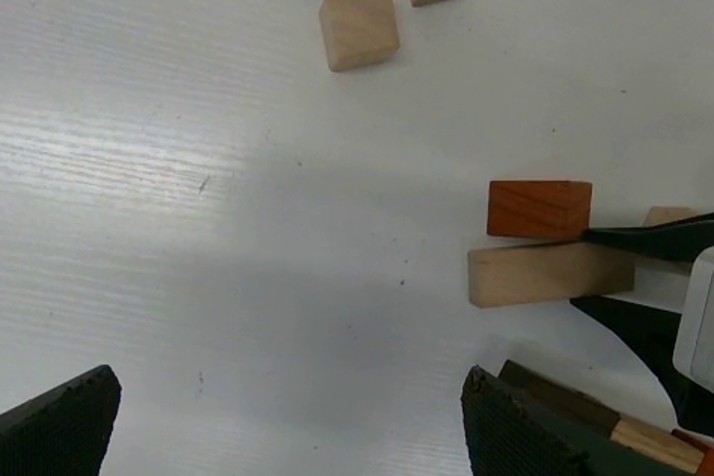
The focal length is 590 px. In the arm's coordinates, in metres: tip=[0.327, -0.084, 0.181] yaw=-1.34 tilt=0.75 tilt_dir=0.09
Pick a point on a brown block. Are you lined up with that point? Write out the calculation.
Brown block: pixel (526, 210)
Where the gripper would land if it went straight down: (259, 295)
Gap right in the image ≈ 0.138 m
Gap up in the image ≈ 0.046 m
Image right, in the arm's axes = (cos(yaw), sin(yaw)) = (cos(-1.34), sin(-1.34)) = (0.229, -0.973)
Image up, in the arm's axes = (-sin(yaw), cos(yaw)) = (0.973, 0.229)
Move = gap right × image right + gap up × image up = 0.138 × (0.229, -0.973) + 0.046 × (0.973, 0.229) = (0.076, -0.124) m
New position = tip + move = (0.327, -0.084) + (0.076, -0.124) = (0.403, -0.208) m
Distance to move = √(0.076² + (-0.124)²) = 0.145 m
Lined up (within 0.02 m)? 0.145 ≥ 0.02, so no
